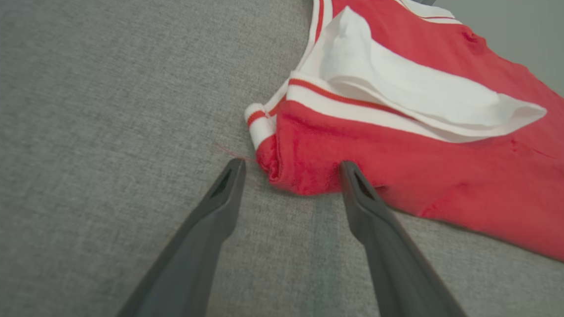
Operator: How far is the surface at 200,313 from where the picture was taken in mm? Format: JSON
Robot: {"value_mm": 65}
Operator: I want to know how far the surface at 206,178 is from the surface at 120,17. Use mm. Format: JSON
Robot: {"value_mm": 95}
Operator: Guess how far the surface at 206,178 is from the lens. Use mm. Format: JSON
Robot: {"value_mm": 95}
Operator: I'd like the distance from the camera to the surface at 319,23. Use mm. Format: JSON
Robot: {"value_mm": 153}
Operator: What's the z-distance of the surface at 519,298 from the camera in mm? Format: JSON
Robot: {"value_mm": 115}
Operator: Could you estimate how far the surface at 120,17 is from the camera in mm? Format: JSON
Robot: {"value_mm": 115}
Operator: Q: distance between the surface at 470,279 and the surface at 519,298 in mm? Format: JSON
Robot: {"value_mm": 34}
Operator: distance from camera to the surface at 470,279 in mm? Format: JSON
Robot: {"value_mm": 111}
